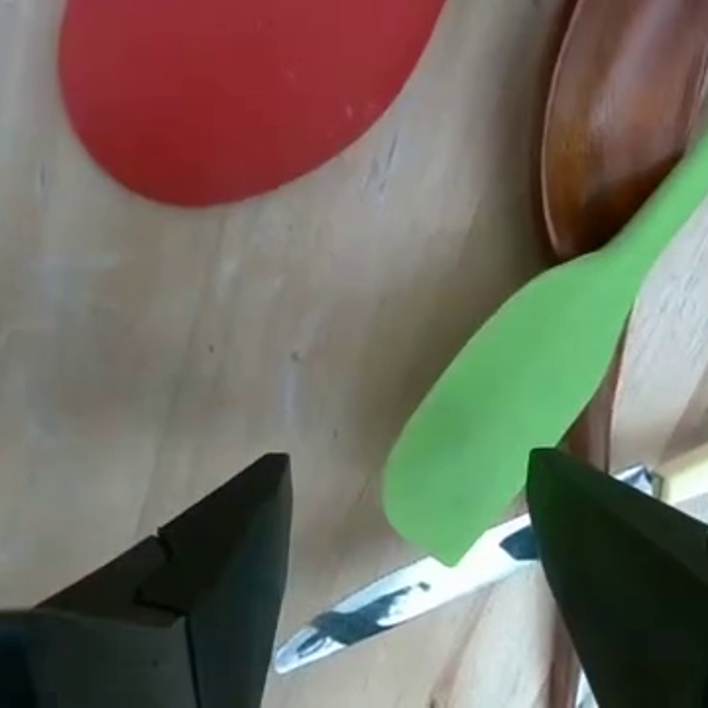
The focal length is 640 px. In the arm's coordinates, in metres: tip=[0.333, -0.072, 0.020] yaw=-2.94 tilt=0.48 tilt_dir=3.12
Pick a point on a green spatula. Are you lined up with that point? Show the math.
Green spatula: at (508, 396)
Going straight down, the gripper lands at: (336, 405)
Gap right in the image ≈ 0.029 m
Gap up in the image ≈ 0.003 m
Image right, in the arm's axes = (cos(yaw), sin(yaw)) = (cos(-2.94), sin(-2.94)) = (-0.980, -0.200)
Image up, in the arm's axes = (-sin(yaw), cos(yaw)) = (0.200, -0.980)
Move = gap right × image right + gap up × image up = 0.029 × (-0.980, -0.200) + 0.003 × (0.200, -0.980) = (-0.028, -0.009) m
New position = tip + move = (0.333, -0.072) + (-0.028, -0.009) = (0.305, -0.081) m
Distance to move = √((-0.028)² + (-0.009)²) = 0.029 m
Lined up (within 0.02 m)? 0.029 ≥ 0.02, so no
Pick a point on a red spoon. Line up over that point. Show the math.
Red spoon: at (225, 89)
Going straight down, the gripper lands at: (336, 405)
Gap right in the image ≈ -0.018 m
Gap up in the image ≈ 0.060 m
Image right, in the arm's axes = (cos(yaw), sin(yaw)) = (cos(-2.94), sin(-2.94)) = (-0.980, -0.200)
Image up, in the arm's axes = (-sin(yaw), cos(yaw)) = (0.200, -0.980)
Move = gap right × image right + gap up × image up = -0.018 × (-0.980, -0.200) + 0.060 × (0.200, -0.980) = (0.030, -0.055) m
New position = tip + move = (0.333, -0.072) + (0.030, -0.055) = (0.363, -0.127) m
Distance to move = √(0.030² + (-0.055)²) = 0.063 m
Lined up already (within 0.02 m)? 0.063 ≥ 0.02, so no
